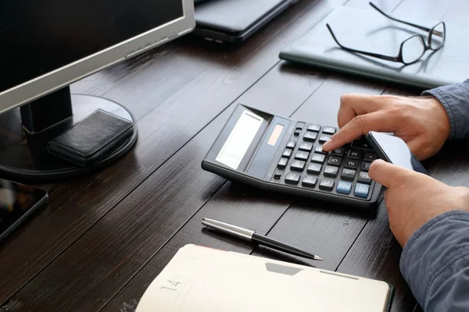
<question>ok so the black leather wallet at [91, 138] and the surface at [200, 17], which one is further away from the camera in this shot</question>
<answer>surface at [200, 17]</answer>
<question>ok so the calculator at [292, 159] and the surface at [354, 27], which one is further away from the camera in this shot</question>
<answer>surface at [354, 27]</answer>
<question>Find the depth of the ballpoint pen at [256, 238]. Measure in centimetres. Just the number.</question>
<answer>92</answer>
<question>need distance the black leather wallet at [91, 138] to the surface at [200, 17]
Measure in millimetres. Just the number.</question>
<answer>316</answer>
